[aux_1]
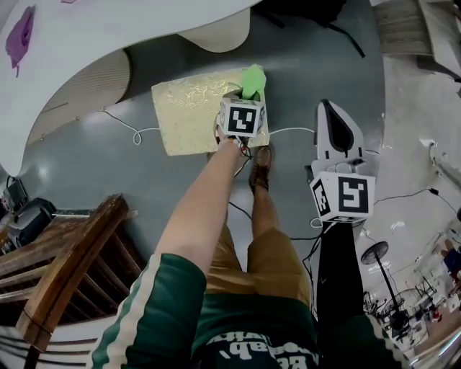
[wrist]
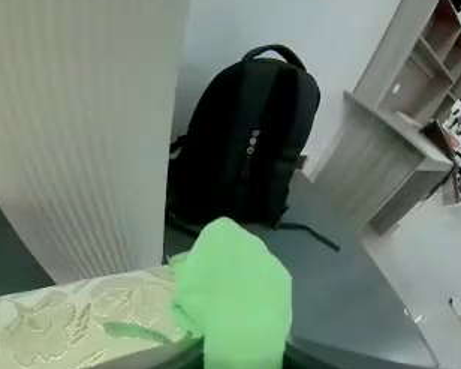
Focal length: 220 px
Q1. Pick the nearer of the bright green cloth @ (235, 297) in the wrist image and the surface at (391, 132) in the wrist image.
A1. The bright green cloth @ (235, 297) in the wrist image

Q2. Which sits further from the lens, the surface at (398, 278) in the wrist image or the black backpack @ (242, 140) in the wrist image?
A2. The surface at (398, 278) in the wrist image

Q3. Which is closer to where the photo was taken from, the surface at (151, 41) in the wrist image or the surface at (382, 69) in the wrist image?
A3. The surface at (151, 41) in the wrist image

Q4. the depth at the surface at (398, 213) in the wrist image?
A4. ~50.8 inches

